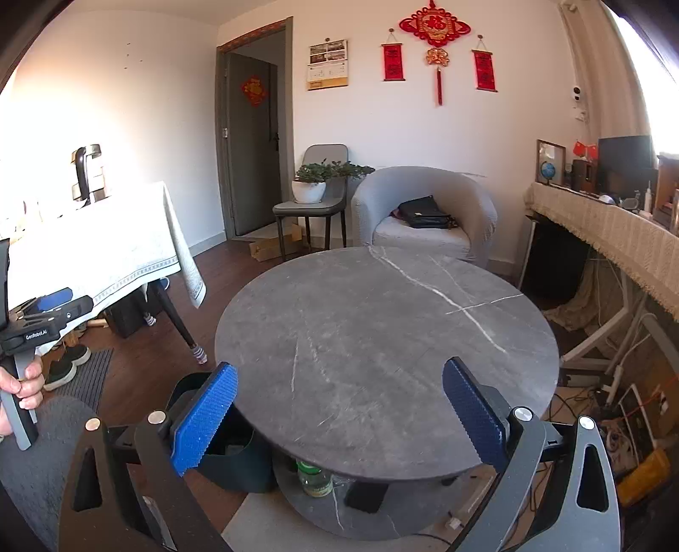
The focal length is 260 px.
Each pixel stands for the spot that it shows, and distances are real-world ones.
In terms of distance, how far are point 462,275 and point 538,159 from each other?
5.022ft

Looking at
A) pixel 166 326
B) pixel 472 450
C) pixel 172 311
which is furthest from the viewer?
pixel 166 326

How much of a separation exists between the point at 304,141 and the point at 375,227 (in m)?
1.046

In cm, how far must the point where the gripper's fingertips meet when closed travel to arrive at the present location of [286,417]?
11.5

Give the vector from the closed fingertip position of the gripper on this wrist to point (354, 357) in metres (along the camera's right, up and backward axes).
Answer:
(0.015, -0.039, -0.142)

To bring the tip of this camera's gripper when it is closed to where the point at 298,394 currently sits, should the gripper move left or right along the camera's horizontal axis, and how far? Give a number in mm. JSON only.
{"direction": "left", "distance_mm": 39}

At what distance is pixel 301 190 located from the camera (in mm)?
1557

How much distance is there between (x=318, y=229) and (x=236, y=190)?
3.558 ft

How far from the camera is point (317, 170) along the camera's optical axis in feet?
4.615

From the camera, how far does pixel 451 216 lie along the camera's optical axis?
4.310ft

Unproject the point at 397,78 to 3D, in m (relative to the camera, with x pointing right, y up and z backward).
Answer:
(0.390, 1.390, -1.302)

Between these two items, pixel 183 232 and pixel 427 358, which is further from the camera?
pixel 183 232

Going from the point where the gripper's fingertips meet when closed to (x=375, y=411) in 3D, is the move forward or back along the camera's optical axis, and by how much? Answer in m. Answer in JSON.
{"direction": "forward", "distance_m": 0.077}

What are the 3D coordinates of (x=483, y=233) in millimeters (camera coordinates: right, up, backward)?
(653, 237, -1025)

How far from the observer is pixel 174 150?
165.1 centimetres

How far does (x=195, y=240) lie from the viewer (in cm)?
212.1

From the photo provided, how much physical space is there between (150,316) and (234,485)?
3.591ft

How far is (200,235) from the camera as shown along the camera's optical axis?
85.25 inches

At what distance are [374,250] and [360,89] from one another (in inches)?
61.19

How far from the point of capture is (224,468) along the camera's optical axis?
381 mm

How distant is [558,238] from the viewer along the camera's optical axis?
111.6 centimetres

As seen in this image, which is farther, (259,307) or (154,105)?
(154,105)

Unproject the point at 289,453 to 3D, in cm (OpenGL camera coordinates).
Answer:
(-3.9, -13.4, -17.4)

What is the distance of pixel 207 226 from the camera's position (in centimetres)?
221.8

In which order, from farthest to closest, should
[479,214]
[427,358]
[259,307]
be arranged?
[479,214]
[259,307]
[427,358]

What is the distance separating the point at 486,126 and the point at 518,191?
47.9 cm
